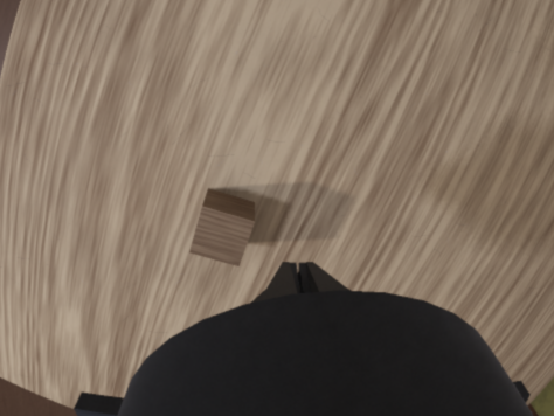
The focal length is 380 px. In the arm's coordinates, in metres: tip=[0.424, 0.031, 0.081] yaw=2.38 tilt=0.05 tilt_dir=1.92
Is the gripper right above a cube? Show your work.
Cube: pixel (223, 228)
Spot straight below the gripper: (275, 177)
Error right in the picture ≈ -0.032 m
Error up in the picture ≈ -0.020 m
Picture right, in the arm's axes = (cos(yaw), sin(yaw)) = (cos(2.38), sin(2.38)) = (-0.724, 0.690)
Picture up, in the arm's axes = (-sin(yaw), cos(yaw)) = (-0.690, -0.724)
Move = error right × picture right + error up × picture up = -0.032 × (-0.724, 0.690) + (-0.020) × (-0.690, -0.724) = (0.037, -0.008) m
New position = tip + move = (0.424, 0.031) + (0.037, -0.008) = (0.461, 0.023) m
Length of the move = √(0.037² + (-0.008)²) = 0.038 m
Lined up (within 0.02 m)? 0.038 ≥ 0.02, so no
